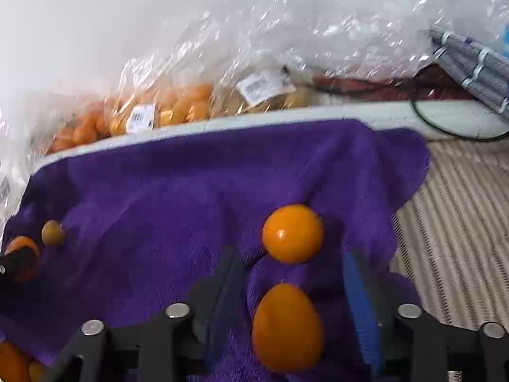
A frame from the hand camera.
If the smooth oval orange at pixel <286, 334> were picked up and set down right beside the small orange at pixel <293, 231>, would it have moved mostly toward the camera or away from the camera?
[A] toward the camera
[B] away from the camera
[B]

Counting pixel columns from the left edge, does the grey plaid cloth at pixel <480, 67> come after the middle column?
[A] no
[B] yes
[B]

